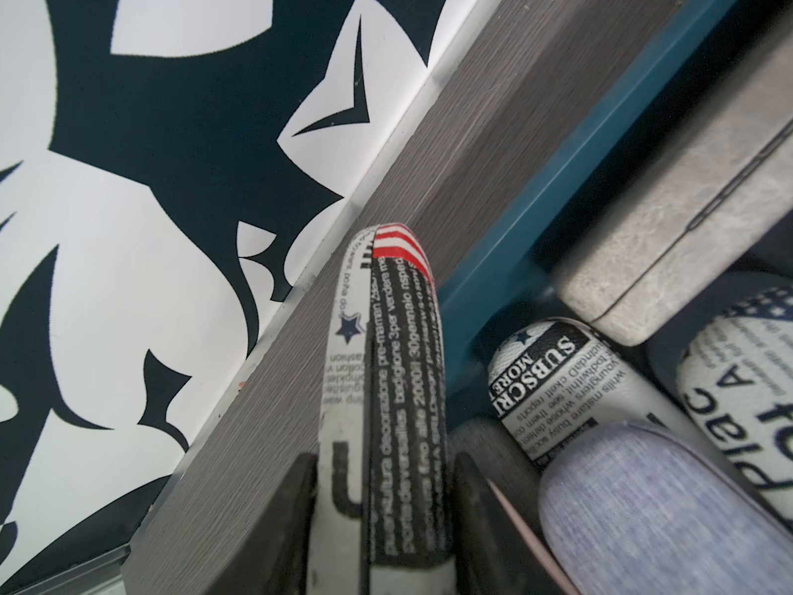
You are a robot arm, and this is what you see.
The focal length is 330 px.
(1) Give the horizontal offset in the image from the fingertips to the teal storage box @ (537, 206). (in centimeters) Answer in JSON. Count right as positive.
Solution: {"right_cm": 6.6}
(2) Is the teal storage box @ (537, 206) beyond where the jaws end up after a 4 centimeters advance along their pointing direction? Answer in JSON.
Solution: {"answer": true}
